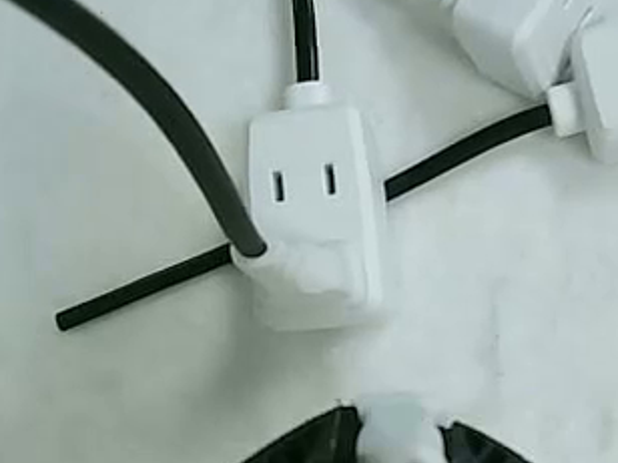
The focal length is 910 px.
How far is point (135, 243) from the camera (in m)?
0.235
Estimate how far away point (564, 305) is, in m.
0.213
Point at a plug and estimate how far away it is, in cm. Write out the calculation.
Pixel: (316, 199)
Edges: (309, 83), (309, 329)
Span in the image = 329 - 83 = 246 px
True span ~ 5.8 cm
Distance from the camera = focal length * true span / span in the image = 910 * 5.8 / 246 = 21.5 cm
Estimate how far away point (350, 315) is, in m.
0.204
